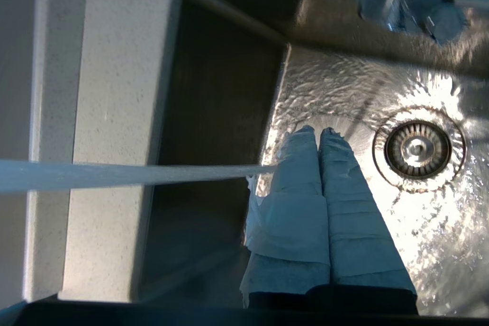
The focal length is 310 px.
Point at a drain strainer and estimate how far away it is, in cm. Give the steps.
Pixel: (418, 144)
Endpoints: (383, 176), (455, 124)
Apparent span = √((455 - 383)² + (176 - 124)²) = 89 px
Real span ≈ 11.4 cm
Depth = focal length × real span / apparent span = 310 × 11.4 / 89 = 39.7 cm
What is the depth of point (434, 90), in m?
0.398
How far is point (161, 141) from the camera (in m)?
0.362
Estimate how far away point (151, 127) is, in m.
0.347
